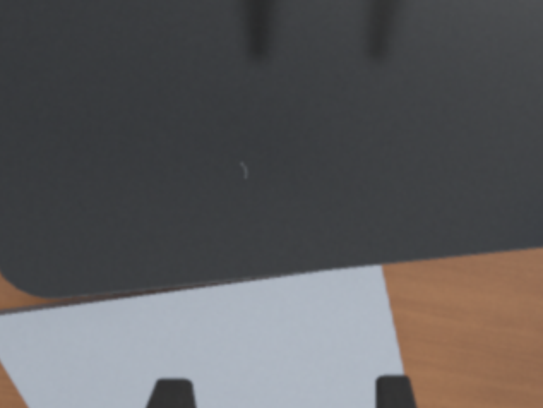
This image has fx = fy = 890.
**Question:** Determine whether the phone near (345, 79) is positioned farther from the camera than the tile near (249, 376). Write 1 for yes and 0 for no.
**Answer:** 0

**Question:** What's the z-distance of pixel (141, 71) from the camera? (in cm)
**Answer:** 17.1 cm.

**Question:** What's the range from the camera to pixel (292, 294)? (in cm)
**Answer:** 20.9 cm.

**Question:** What's the depth to pixel (201, 270)? (in cm)
**Answer:** 19.9 cm.

**Question:** Measure how much further back pixel (5, 294) is relative to pixel (518, 120). (in cm)
**Answer:** 4.9 cm.

**Question:** At what distance from the camera does pixel (122, 263) appear? (in cm)
**Answer:** 19.9 cm.

